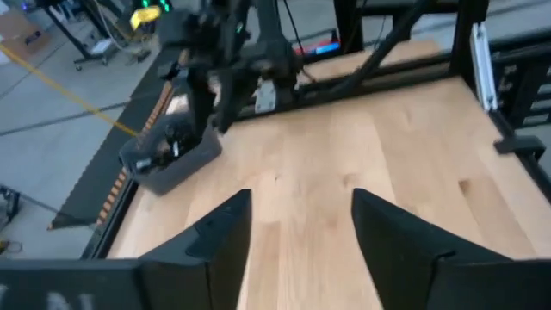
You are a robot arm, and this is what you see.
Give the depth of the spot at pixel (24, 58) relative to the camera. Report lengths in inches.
~189.5 in
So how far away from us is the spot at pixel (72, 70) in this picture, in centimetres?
~413.8 cm
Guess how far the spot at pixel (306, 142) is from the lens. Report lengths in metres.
~0.571 m
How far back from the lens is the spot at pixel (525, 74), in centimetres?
~54.4 cm
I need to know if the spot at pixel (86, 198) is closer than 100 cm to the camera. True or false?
false
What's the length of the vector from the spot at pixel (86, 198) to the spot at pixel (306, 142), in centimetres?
~208.8 cm
